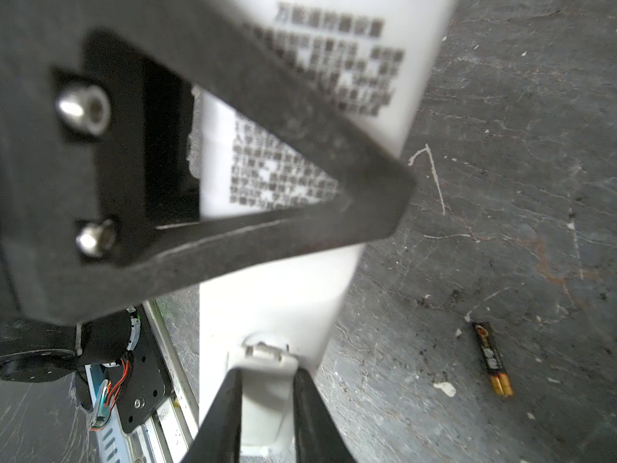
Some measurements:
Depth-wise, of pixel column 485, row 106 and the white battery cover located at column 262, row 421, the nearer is the white battery cover located at column 262, row 421.
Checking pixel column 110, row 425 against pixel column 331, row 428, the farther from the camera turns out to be pixel column 110, row 425.
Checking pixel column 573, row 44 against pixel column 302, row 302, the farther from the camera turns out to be pixel column 573, row 44.
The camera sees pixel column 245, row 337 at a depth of 8 cm.
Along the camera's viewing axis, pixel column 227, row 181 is 6 cm out.
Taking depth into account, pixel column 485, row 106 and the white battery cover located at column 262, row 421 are 30 cm apart.
